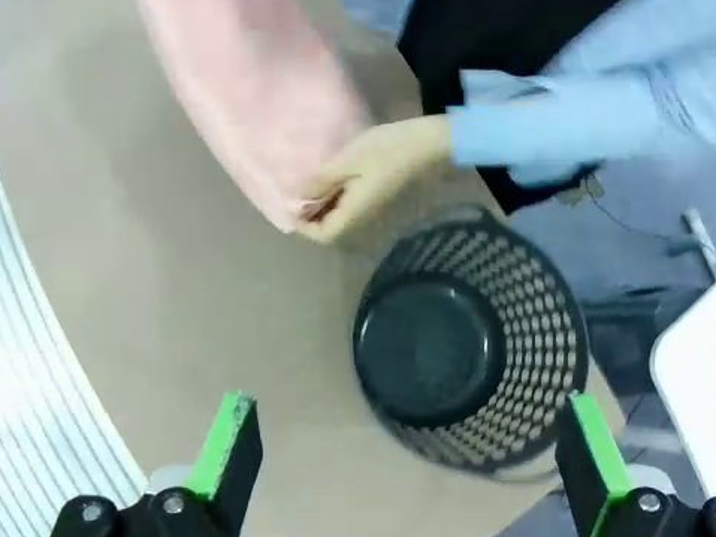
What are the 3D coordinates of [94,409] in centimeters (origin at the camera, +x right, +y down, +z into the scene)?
(-40.7, 21.7, 75.0)

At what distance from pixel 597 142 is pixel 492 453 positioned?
0.33 m

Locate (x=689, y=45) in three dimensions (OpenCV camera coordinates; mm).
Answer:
(316, -214, 419)

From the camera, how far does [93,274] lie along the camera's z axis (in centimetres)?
64.3

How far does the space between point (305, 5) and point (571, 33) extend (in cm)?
41.8

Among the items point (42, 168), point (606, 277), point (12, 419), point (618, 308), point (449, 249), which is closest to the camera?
point (449, 249)

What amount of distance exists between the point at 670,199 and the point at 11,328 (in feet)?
6.78

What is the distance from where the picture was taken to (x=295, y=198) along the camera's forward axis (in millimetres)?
516

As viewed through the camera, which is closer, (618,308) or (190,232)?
(190,232)

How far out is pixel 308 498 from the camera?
2.083 ft

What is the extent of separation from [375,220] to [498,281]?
0.18 meters

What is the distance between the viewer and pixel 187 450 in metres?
0.63

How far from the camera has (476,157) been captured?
0.49m

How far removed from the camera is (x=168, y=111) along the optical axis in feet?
2.26

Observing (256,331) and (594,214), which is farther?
(594,214)

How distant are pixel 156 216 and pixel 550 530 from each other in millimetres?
1518

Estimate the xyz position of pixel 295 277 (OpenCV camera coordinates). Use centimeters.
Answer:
(-7.9, 1.1, 67.9)

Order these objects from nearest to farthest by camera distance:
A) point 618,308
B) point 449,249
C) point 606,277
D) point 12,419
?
point 449,249
point 12,419
point 618,308
point 606,277

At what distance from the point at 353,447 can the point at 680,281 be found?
1628mm

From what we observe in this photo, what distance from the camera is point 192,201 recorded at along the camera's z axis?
676 mm

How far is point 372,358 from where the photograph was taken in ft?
2.22

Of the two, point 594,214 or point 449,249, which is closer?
point 449,249

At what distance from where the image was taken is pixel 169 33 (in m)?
0.52
